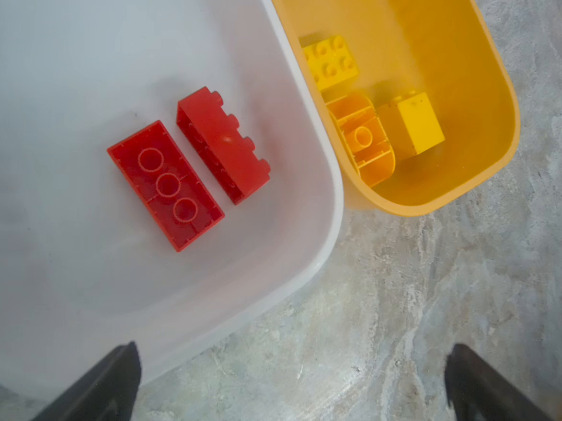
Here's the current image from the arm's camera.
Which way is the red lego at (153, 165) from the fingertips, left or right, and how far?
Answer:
7.5 centimetres left.
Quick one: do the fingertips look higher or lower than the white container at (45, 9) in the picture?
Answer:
Lower.
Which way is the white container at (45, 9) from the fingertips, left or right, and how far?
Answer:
14.5 centimetres left.
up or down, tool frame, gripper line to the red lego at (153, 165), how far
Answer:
1.2 centimetres up.
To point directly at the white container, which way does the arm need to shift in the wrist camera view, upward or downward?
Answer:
Up.
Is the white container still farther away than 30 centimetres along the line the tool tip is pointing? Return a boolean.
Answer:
False
